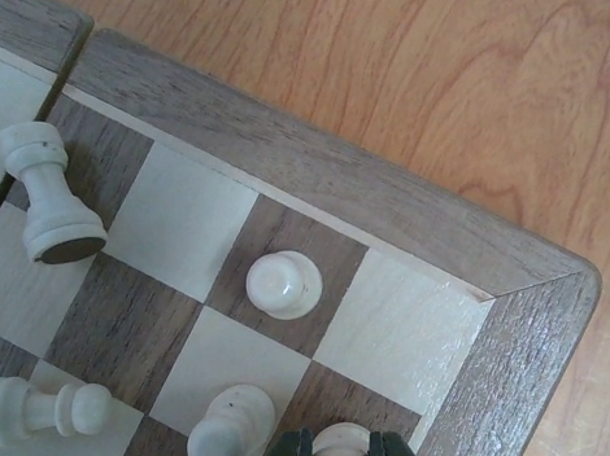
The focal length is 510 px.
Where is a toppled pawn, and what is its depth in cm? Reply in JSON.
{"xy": [62, 232], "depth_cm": 11.2}
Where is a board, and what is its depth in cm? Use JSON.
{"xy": [443, 329], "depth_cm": 12.2}
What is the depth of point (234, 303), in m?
0.12
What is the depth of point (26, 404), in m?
0.11
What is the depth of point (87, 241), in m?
0.12
